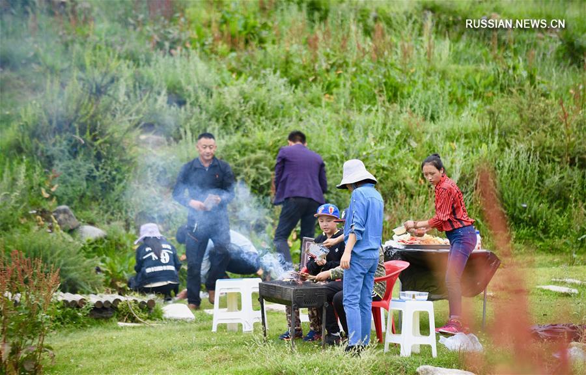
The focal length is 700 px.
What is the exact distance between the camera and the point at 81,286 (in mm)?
8164

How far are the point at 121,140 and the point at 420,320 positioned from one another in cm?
644

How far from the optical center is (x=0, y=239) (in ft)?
27.0

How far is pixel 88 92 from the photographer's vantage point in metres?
11.9

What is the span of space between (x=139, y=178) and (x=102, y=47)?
4.16 metres

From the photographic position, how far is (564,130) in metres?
12.0

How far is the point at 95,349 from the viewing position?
6.29 metres

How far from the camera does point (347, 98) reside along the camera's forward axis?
1395 cm

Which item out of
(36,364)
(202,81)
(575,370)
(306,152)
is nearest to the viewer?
(575,370)

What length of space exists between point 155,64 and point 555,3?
10583mm

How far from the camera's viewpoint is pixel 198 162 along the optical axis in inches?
339

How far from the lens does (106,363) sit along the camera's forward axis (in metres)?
5.79

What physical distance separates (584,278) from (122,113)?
7892 millimetres

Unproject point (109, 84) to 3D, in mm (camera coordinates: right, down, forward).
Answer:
(-3239, -1812, 12336)

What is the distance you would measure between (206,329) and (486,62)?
1098 centimetres

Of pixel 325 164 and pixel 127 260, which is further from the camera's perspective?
pixel 325 164

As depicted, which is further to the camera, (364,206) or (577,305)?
(577,305)

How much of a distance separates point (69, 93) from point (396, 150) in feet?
18.7

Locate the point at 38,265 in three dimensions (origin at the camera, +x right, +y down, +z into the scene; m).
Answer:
(-2.08, 0.63, 5.70)

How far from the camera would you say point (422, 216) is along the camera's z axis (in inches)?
421

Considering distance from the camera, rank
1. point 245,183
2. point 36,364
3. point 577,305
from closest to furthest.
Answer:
point 36,364, point 577,305, point 245,183

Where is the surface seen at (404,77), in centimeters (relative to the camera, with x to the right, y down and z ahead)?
(229, -226, 1438)
